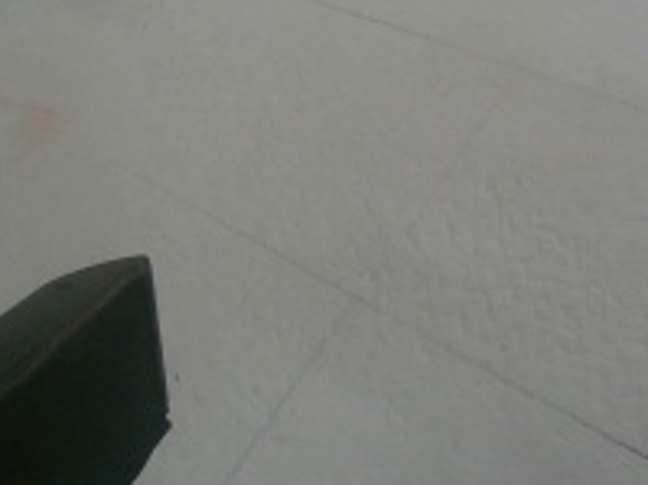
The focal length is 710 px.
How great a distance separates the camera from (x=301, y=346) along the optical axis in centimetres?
20.2

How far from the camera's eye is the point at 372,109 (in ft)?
0.774

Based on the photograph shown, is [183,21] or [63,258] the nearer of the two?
[63,258]

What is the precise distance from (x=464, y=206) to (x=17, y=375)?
15.5 centimetres

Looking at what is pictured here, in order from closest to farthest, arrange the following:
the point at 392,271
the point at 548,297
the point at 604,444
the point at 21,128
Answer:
the point at 604,444
the point at 548,297
the point at 392,271
the point at 21,128

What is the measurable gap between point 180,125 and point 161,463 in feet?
0.390

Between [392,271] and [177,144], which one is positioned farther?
[177,144]

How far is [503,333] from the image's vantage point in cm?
18.3

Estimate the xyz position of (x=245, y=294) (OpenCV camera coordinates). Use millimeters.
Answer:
(-22, 15, 216)

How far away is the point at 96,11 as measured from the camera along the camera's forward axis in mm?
311

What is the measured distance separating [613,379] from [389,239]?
0.075 metres

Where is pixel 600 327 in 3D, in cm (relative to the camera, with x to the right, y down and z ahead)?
(7.1, 2.2, 17.4)

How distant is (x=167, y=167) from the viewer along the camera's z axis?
0.253m

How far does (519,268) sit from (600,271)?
0.022 m

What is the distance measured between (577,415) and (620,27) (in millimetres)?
129

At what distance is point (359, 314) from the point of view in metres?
0.200

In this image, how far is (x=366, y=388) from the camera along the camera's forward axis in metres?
0.189

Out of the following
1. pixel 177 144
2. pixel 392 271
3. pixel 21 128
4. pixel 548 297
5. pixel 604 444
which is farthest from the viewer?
pixel 21 128

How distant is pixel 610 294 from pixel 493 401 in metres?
0.042

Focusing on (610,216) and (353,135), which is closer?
(610,216)

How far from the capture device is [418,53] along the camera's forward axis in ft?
0.792

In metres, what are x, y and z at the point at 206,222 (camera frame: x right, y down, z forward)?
(-0.036, -0.006, 0.235)

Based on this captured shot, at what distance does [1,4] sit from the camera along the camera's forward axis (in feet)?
1.098
